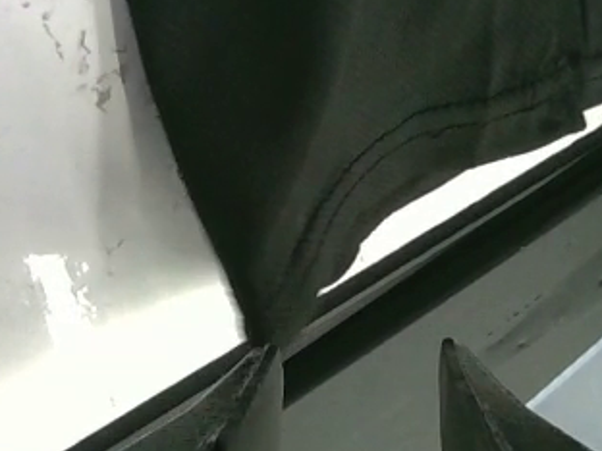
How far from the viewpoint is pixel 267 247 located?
15.8cm

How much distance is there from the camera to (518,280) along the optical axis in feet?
0.924

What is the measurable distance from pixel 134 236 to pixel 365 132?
54 mm

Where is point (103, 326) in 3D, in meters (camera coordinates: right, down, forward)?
(-0.040, 0.021, 0.157)

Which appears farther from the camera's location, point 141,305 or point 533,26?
point 533,26

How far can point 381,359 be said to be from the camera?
0.240 metres

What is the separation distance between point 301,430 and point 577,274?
0.156m

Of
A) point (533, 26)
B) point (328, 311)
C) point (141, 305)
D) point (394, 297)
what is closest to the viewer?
point (141, 305)

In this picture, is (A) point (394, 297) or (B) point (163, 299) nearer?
(B) point (163, 299)

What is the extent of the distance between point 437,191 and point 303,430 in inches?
3.26

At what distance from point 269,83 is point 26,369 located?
2.83 inches

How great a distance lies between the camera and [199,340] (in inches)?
7.06

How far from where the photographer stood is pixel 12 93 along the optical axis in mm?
121

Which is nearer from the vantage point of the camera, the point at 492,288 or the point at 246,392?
the point at 246,392

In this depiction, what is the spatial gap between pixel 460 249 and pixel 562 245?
0.218ft

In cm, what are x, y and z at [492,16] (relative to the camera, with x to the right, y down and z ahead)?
(4.4, -4.8, 17.1)

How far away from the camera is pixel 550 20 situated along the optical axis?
0.193 metres

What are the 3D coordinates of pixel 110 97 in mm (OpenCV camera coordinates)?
(-32, -22, 132)

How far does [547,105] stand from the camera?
0.204 metres

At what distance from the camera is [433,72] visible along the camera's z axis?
0.171 meters

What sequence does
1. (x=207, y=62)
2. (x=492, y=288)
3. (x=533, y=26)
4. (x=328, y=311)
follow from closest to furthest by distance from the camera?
(x=207, y=62)
(x=533, y=26)
(x=328, y=311)
(x=492, y=288)

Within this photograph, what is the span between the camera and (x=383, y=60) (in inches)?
6.23
